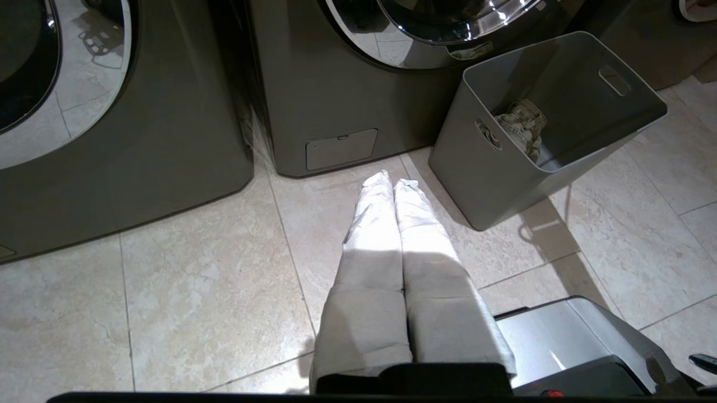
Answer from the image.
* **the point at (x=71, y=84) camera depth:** 427 mm
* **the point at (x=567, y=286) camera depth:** 831 mm
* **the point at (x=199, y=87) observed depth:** 548 mm
